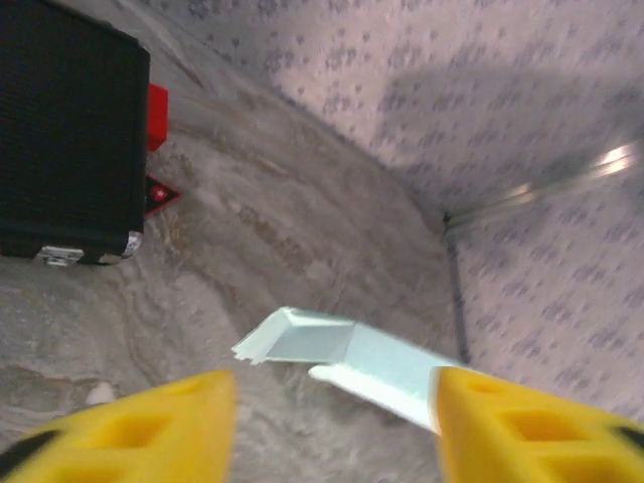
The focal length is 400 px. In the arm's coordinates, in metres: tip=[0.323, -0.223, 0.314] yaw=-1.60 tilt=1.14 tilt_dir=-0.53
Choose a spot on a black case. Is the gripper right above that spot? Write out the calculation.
Black case: pixel (60, 131)
Spot straight below the gripper: (30, 424)
Offset right in the picture ≈ -0.053 m, after correcting for the viewing angle (in raw pixels, the point is right of the landing spot)
Offset up in the picture ≈ 0.192 m
Picture right, in the arm's axes = (cos(yaw), sin(yaw)) = (cos(-1.60), sin(-1.60)) = (-0.029, -1.000)
Picture up, in the arm's axes = (-sin(yaw), cos(yaw)) = (1.000, -0.029)
Move = offset right × picture right + offset up × picture up = -0.053 × (-0.029, -1.000) + 0.192 × (1.000, -0.029) = (0.194, 0.047) m
New position = tip + move = (0.323, -0.223) + (0.194, 0.047) = (0.517, -0.176) m
Distance to move = √(0.194² + 0.047²) = 0.200 m
Lined up (within 0.02 m)? 0.200 ≥ 0.02, so no
